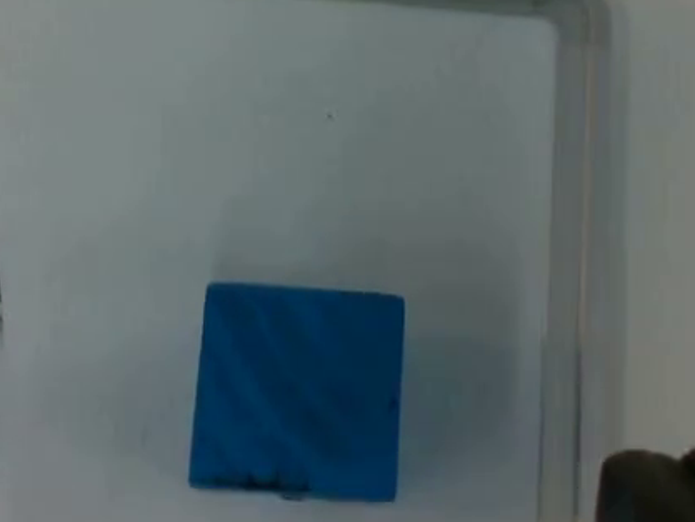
### Camera distance of the blue cube @ (299, 392) in inches? Digits only.
9.5

### Camera distance of the spot at pixel (5, 199) in inches? Digits only.
11.8

### Camera distance of the spot at pixel (129, 351) in inches? Digits only.
11.5

